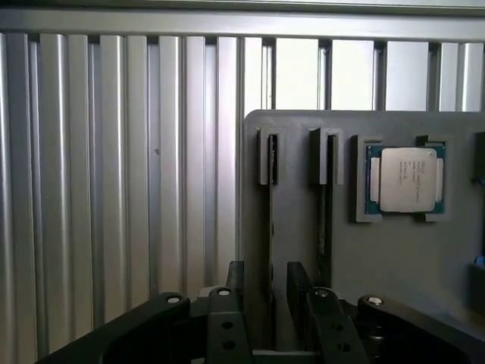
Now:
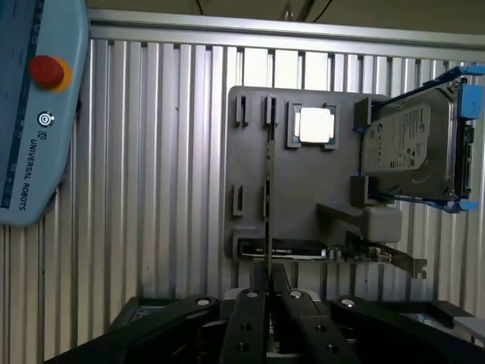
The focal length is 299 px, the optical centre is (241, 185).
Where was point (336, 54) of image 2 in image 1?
[443, 43]
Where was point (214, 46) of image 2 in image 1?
[220, 37]
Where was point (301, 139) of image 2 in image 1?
[383, 208]
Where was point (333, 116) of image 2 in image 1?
[441, 161]
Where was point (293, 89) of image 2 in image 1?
[365, 112]
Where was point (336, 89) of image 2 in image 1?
[442, 106]
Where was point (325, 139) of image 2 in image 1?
[427, 205]
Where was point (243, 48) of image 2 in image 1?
[274, 38]
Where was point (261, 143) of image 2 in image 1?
[308, 212]
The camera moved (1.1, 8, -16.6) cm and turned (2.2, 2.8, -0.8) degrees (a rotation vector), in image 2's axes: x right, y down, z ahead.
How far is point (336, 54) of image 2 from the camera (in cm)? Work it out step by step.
In image 1: (443, 43)
Lens distortion: small
Without the rotation = (443, 43) rotated by (-2.2, -2.8, 0.8) degrees = (421, 63)
Parallax in x = 421 - 336 = 85 px
Pixels from centre = 421 - 241 = 180 px
Depth = (focal length · move right - pixels from centre · move ahead) / parallax = (299 · 1.1 - 180 · (-16.6)) / 85 = (328.9 - (-2988)) / 85 = 3316.9 / 85 = 39.0 cm
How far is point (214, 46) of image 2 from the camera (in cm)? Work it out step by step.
In image 1: (220, 37)
Lens distortion: small
Without the rotation = (220, 37) rotated by (-2.2, -2.8, 0.8) degrees = (208, 50)
Parallax in x = 208 - 214 = -6 px, too small to triangulate
Depth ≈ 37.6 cm
